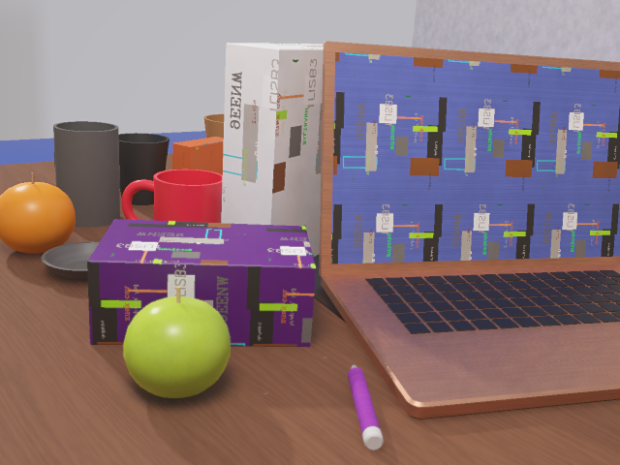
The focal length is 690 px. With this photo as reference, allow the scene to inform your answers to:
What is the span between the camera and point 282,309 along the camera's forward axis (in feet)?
1.651

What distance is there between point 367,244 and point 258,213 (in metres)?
0.103

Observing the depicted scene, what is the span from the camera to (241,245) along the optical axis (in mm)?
530

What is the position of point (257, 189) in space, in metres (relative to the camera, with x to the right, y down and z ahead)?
(-0.047, -0.038, 0.622)

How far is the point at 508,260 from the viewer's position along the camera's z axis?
671mm

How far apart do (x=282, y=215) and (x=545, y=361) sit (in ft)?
0.876

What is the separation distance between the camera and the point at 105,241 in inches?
20.44

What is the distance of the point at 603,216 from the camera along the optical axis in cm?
69.2

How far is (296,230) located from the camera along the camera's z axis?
57.6cm

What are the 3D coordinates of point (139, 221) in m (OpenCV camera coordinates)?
(-0.139, -0.009, 0.572)

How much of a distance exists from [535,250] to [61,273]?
0.440 m

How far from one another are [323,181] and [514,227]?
200 millimetres

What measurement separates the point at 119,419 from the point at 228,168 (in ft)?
0.920

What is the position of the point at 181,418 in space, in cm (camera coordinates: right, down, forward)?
(-7.6, 11.1, 41.8)

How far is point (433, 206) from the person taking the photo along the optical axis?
0.644 m

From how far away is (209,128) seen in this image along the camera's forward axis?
89.5cm

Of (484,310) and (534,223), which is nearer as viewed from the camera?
(484,310)

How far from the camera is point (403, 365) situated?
18.47 inches

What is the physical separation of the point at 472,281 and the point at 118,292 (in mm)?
314
